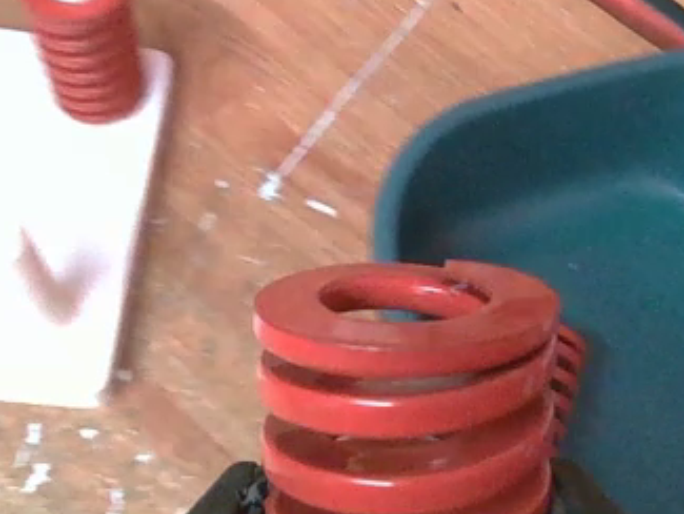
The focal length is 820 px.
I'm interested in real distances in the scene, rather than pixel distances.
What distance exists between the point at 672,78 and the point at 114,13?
16.7 centimetres

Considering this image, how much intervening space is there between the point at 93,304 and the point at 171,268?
0.031 m

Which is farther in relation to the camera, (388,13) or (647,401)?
(388,13)

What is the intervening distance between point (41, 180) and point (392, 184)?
114mm

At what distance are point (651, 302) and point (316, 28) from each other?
0.525ft

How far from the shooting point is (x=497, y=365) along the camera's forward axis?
0.070 meters

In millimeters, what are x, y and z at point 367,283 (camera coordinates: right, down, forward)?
(3, 3, 89)

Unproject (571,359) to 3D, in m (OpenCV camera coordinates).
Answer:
(0.068, 0.030, 0.239)

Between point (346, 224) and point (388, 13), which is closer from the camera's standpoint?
point (346, 224)

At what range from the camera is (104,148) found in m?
0.263

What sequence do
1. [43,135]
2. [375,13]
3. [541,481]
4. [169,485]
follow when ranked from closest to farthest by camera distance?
1. [541,481]
2. [169,485]
3. [43,135]
4. [375,13]

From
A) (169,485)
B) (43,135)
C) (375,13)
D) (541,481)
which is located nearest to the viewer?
(541,481)

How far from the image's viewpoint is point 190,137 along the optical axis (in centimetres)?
28.6

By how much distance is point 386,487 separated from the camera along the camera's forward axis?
0.069m

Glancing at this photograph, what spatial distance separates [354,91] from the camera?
303mm

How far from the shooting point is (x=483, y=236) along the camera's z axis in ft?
0.910

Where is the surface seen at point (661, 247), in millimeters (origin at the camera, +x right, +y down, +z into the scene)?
(115, -3, 287)

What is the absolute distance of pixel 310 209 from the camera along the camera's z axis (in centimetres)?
28.1

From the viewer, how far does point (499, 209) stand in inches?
10.89

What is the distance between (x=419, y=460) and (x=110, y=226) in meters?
0.200

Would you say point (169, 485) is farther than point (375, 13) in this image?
No

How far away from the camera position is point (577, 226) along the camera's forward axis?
286 mm

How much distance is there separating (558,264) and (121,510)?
15.8 centimetres
